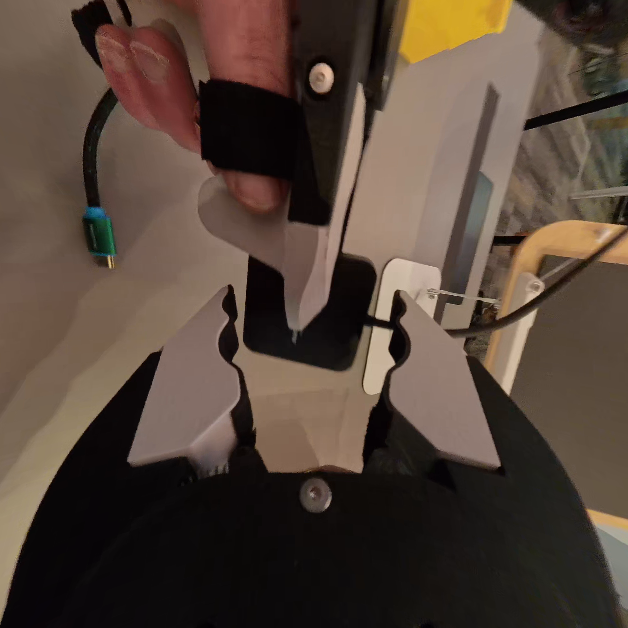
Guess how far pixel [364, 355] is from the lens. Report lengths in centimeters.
41.8
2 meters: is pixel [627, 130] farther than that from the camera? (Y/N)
Y
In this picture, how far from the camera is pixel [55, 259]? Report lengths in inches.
7.4
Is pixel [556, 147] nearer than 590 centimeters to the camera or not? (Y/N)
Y
